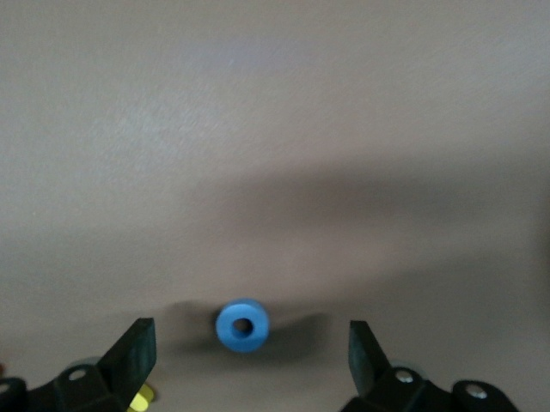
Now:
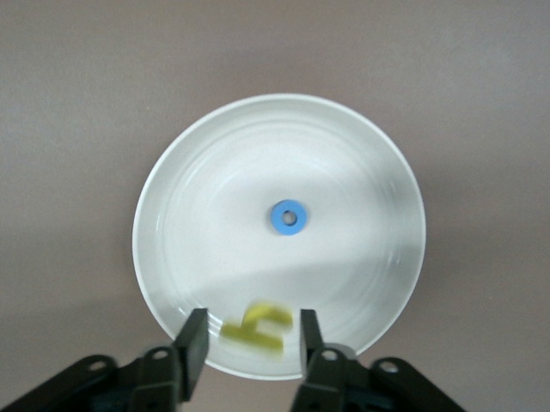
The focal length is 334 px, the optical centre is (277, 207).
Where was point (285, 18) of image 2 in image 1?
out of view
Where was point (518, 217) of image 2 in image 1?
out of view
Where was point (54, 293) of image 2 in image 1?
[444, 310]
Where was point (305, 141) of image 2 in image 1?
out of view
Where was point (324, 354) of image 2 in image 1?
on the gripper
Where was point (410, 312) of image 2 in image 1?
out of view
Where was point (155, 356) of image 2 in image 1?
on the gripper
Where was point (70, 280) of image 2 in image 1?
[468, 290]
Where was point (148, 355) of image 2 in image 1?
on the gripper
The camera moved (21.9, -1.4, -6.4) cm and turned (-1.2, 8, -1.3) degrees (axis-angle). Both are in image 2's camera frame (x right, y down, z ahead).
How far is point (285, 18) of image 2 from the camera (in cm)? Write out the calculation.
Same point in image 1: out of view, so can't triangulate
Depth ≈ 22.4 cm
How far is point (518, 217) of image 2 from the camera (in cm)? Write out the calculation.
Same point in image 1: out of view, so can't triangulate
Depth ≈ 26.7 cm
